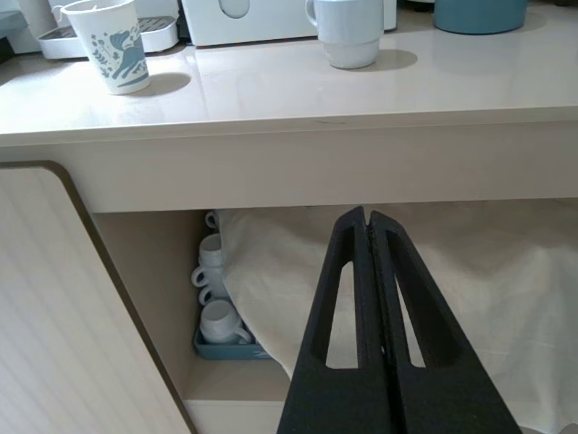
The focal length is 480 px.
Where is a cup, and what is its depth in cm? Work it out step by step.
Location: (343, 6)
Opposite edges: (316, 27), (382, 25)
Span in pixels = √((382 - 316)² + (27 - 25)²) = 66 px
Physical span ≈ 7.1 cm
Depth = focal length · physical span / span in pixels = 480 · 7.1 / 66 = 51.6 cm
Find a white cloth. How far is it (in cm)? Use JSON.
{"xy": [549, 267], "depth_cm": 68.1}
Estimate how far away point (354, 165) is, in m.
0.476
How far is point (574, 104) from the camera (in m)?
0.423
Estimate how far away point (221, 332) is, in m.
0.811
